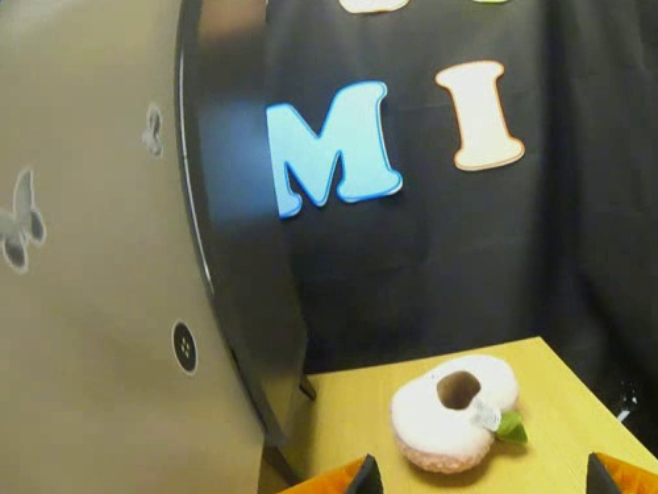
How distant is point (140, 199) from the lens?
280mm

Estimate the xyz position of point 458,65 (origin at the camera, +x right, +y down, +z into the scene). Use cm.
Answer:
(26.2, -48.3, 86.1)

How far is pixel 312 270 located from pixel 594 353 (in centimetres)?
70.0

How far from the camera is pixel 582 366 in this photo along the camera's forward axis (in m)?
0.839

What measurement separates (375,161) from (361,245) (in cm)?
20.4

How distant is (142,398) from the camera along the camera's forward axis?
223mm

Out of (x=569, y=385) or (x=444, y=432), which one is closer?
(x=444, y=432)

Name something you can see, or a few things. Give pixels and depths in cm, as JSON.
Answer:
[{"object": "white plush toy", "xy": [453, 412], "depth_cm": 44.2}]

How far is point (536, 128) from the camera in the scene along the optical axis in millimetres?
813

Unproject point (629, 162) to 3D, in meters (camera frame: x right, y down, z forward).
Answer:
(0.594, -0.214, 0.682)

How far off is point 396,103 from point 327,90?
0.542ft

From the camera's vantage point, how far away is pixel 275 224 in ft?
2.207

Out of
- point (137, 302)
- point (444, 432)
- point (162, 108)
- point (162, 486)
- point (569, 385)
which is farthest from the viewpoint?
point (569, 385)

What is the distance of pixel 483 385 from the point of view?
471 millimetres

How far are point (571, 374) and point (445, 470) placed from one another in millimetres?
317

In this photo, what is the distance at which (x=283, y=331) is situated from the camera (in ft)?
1.900

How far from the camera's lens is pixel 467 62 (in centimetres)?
85.9

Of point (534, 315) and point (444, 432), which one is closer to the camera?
point (444, 432)
